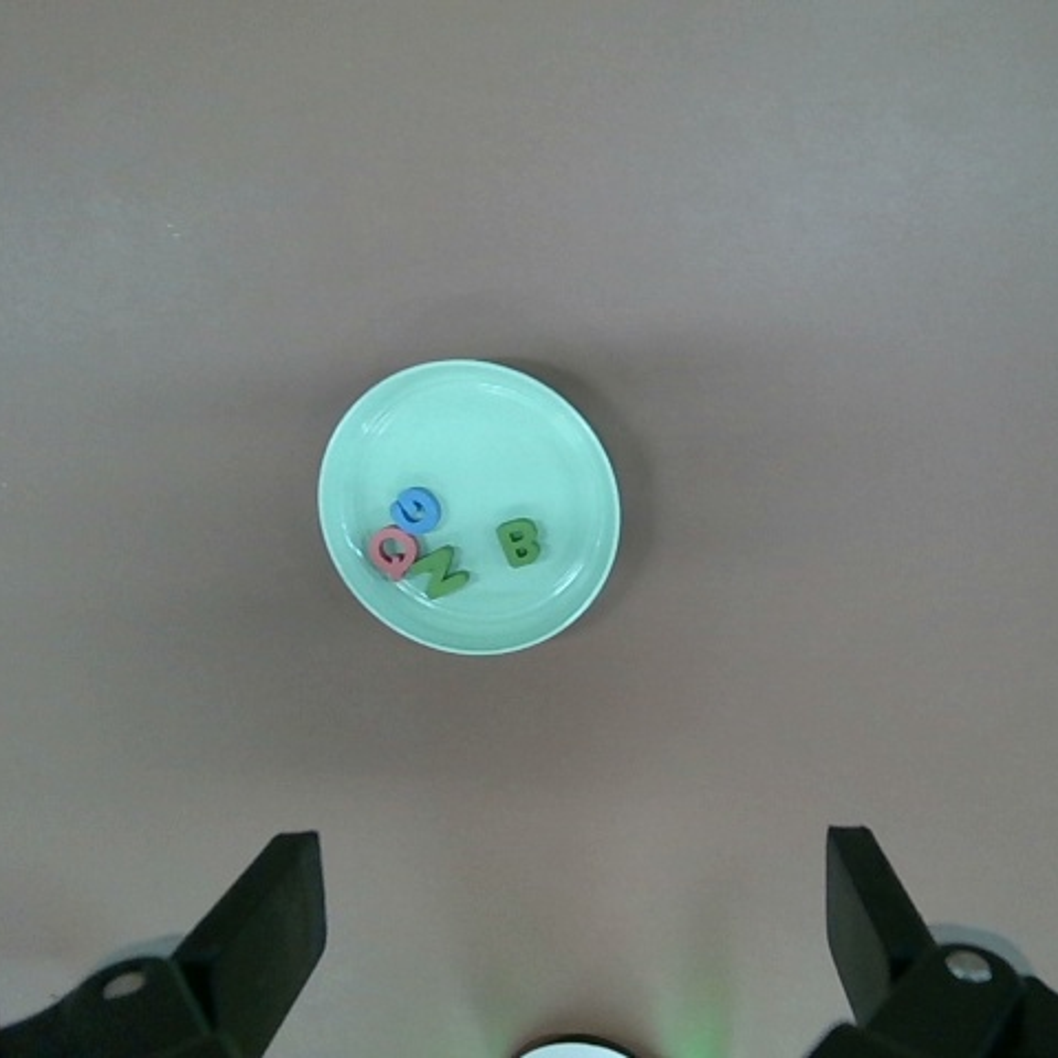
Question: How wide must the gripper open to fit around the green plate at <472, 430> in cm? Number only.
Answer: 19.7

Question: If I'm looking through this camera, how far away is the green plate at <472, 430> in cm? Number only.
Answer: 56.1

